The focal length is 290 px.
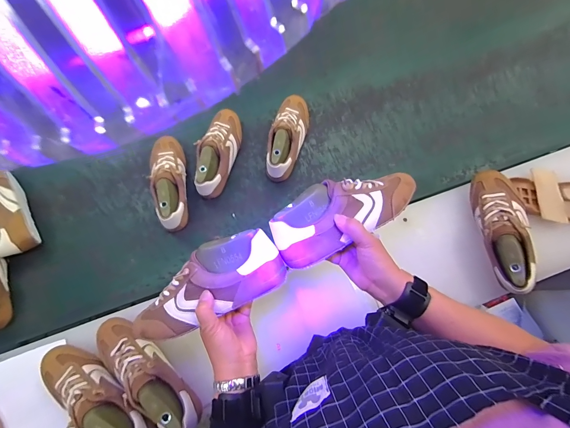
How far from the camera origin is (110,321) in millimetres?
566

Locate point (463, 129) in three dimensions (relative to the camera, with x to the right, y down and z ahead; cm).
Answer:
(49.1, -23.3, 79.5)

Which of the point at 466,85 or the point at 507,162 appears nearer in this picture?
the point at 507,162

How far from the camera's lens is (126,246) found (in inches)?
28.11

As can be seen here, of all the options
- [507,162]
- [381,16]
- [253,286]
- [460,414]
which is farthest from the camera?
[381,16]

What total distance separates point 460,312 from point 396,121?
1.977 ft

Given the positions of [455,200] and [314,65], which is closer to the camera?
[455,200]

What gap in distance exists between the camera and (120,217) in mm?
735

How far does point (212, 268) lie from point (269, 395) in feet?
0.565

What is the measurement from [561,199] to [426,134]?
33.2 centimetres

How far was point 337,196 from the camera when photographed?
0.413 metres

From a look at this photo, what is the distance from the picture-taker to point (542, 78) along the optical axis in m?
0.871

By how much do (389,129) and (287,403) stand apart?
731 millimetres

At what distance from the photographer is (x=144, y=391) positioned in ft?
1.552

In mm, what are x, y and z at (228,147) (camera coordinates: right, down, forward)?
(-146, -171, 739)

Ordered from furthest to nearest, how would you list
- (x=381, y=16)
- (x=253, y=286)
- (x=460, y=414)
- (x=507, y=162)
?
(x=381, y=16), (x=507, y=162), (x=253, y=286), (x=460, y=414)

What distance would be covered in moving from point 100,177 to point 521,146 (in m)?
1.156

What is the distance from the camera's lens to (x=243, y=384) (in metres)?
0.365

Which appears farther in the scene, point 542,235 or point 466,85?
point 466,85

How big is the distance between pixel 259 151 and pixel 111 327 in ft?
1.730

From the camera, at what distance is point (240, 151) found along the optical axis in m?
0.797

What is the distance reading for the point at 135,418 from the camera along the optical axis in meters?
0.496

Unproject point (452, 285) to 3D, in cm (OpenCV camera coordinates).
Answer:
(37.7, 16.1, 65.0)
